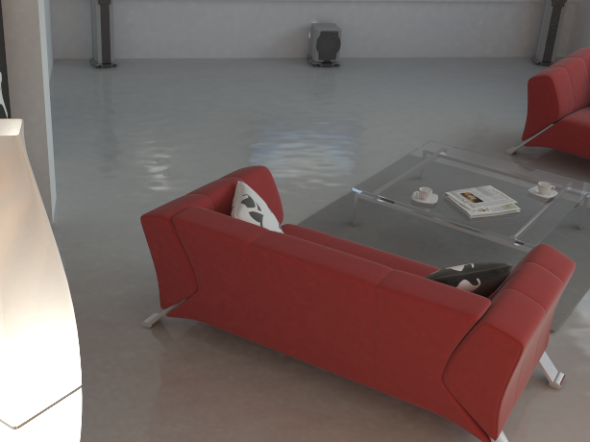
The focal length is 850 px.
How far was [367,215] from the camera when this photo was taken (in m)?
5.64

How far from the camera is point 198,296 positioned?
4.02 m

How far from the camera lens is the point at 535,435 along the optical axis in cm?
381

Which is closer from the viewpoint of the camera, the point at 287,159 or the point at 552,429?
the point at 552,429

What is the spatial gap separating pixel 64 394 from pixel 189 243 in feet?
5.63

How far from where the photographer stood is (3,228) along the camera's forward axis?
74.3 inches

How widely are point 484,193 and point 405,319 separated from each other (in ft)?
6.86

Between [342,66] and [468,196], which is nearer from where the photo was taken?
[468,196]

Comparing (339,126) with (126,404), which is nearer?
(126,404)

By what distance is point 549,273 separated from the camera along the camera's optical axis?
12.2 feet

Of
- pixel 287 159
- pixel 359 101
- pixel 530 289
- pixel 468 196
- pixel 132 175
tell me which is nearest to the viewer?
pixel 530 289

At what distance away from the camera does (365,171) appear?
634cm

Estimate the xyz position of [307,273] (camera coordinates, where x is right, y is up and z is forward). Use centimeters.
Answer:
(5, -22, 357)

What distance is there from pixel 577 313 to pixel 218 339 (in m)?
1.97

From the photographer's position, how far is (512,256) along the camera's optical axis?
528 centimetres

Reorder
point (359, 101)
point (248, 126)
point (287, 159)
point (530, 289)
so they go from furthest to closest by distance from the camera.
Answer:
point (359, 101) > point (248, 126) > point (287, 159) > point (530, 289)

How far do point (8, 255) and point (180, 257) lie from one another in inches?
80.3

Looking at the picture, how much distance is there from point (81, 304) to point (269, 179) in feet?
3.95

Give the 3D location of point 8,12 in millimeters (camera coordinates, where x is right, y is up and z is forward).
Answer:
(-1599, 1161, 4640)

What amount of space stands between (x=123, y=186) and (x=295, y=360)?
2.23 m

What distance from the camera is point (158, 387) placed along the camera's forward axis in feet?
12.8

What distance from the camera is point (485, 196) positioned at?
5.27 meters

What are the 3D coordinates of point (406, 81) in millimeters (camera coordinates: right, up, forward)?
(1090, 1369, 8429)
